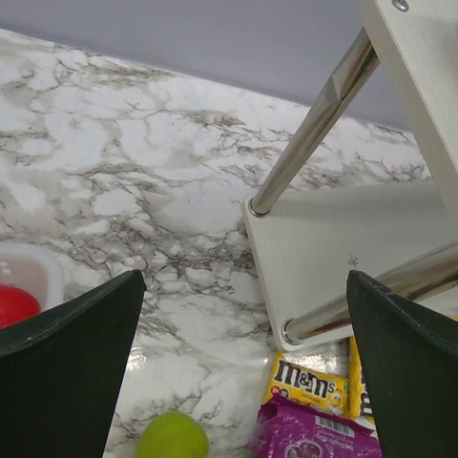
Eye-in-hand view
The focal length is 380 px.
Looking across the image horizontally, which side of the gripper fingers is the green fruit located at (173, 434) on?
left
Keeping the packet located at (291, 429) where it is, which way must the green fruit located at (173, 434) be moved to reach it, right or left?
right
